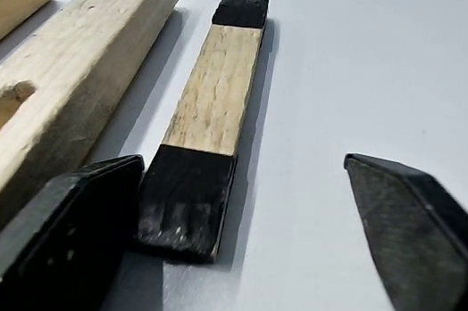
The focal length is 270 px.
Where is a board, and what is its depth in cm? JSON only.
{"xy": [36, 116], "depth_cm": 8.8}
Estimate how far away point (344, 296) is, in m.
0.082
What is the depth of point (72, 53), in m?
0.108
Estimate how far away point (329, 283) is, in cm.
8.4
